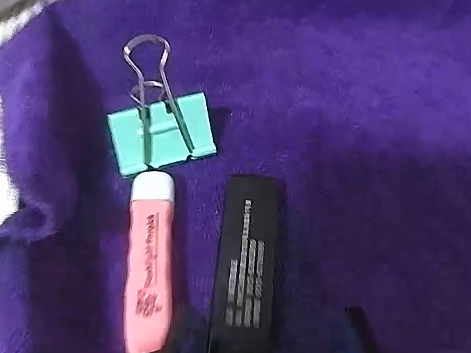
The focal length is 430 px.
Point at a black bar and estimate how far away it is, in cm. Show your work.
Location: (246, 283)
Endpoints: (214, 281), (277, 287)
Size in the image = sqrt((277 - 214)^2 + (287 - 281)^2) = 63 px
Physical size ≈ 2.2 cm
Distance from the camera = focal length * physical size / size in the image = 430 * 2.2 / 63 = 15.0 cm
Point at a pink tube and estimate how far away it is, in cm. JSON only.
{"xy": [151, 270], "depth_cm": 14.3}
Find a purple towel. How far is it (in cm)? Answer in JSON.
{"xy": [346, 61], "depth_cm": 22.4}
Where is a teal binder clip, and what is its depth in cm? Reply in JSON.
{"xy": [162, 135], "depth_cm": 17.1}
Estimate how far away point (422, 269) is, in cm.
16.8
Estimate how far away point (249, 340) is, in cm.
13.6
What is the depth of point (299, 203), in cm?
17.6
